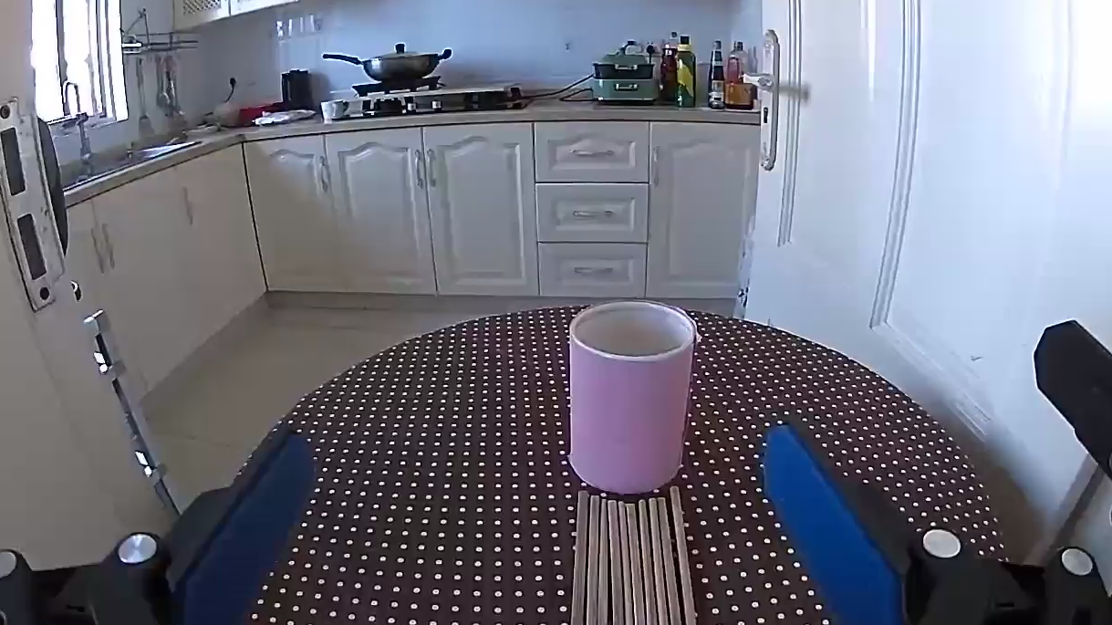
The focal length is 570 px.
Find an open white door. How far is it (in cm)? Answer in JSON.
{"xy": [948, 119], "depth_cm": 44.8}
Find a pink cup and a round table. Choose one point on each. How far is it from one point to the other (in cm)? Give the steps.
Pink cup: at (633, 397), depth ≈ 27.7 cm
Round table: at (391, 620), depth ≈ 24.1 cm
Gap across the image ≈ 16.8 cm
Depth gap = 27.7 − 24.1 = 3.6 cm
Total distance = √(gap across the image² + depth gap²) = √(16.8² + 3.6²) = 17.2 cm
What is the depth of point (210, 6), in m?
2.011
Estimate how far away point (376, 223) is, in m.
2.017
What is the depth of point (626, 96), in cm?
190.2
